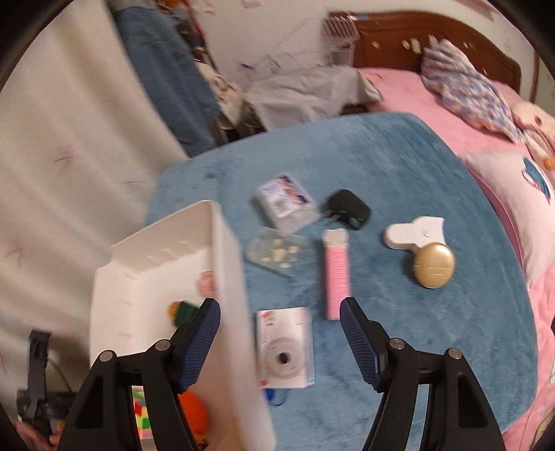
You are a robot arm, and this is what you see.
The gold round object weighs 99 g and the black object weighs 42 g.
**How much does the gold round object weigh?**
The gold round object weighs 99 g.

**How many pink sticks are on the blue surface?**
There is one pink stick on the blue surface.

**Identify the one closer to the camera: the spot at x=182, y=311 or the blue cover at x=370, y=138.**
the spot at x=182, y=311

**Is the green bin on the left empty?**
The bin on the left is white, not green, and it has things in it.

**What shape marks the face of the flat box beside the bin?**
Circle

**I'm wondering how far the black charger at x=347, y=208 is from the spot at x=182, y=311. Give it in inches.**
10 in

